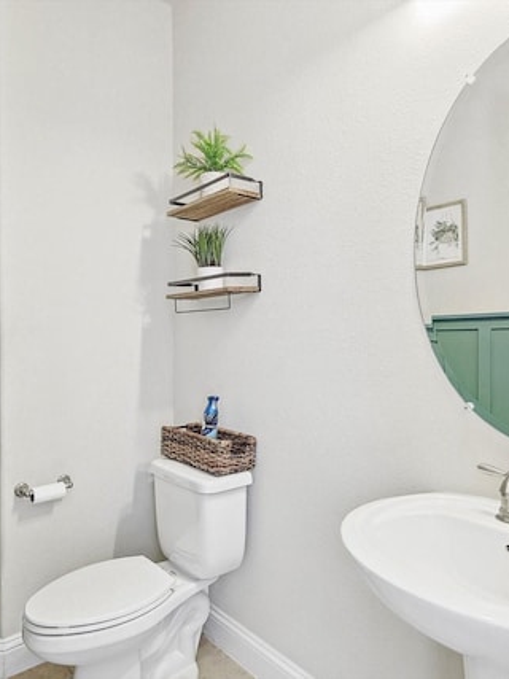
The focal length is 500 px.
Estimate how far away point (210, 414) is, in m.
1.864
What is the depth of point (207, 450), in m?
1.754
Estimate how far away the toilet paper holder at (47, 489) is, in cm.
173.3
